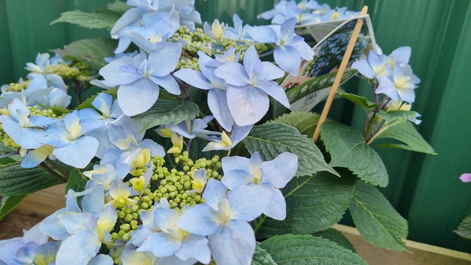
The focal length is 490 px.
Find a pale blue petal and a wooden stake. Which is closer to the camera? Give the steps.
Pale blue petal: at (78, 152), depth ≈ 38.6 cm
Wooden stake: at (340, 73), depth ≈ 50.6 cm
Depths: 38.6 < 50.6
Closer: pale blue petal
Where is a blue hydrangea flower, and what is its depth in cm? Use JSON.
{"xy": [143, 77], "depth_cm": 41.7}
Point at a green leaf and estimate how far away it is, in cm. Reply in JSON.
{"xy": [287, 142], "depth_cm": 45.5}
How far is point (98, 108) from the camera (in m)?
0.431
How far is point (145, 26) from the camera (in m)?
0.498
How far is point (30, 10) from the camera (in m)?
0.686
